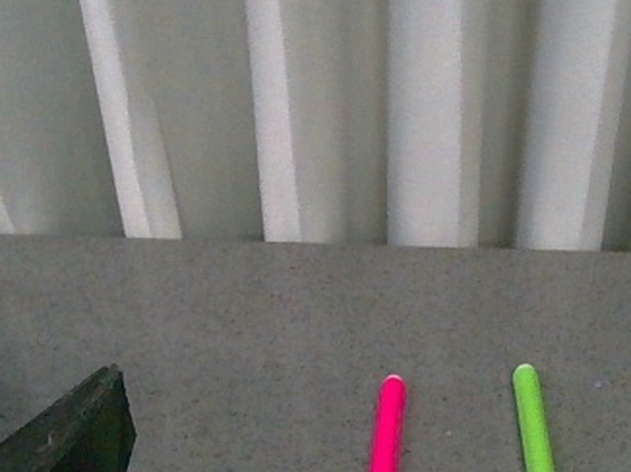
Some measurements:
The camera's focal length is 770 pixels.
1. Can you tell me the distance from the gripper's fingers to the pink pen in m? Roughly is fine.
0.35
